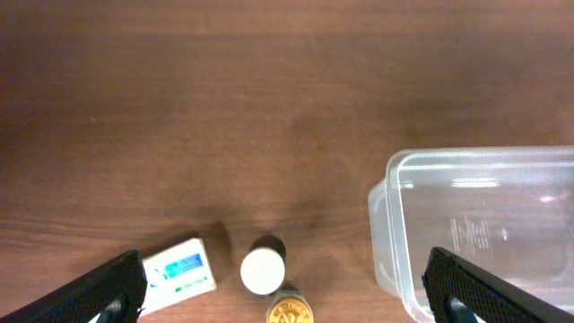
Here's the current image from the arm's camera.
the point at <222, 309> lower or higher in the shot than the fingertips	lower
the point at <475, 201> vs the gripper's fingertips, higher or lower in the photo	higher
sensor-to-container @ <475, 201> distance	33.1 centimetres
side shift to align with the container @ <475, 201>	right: 21.6 centimetres
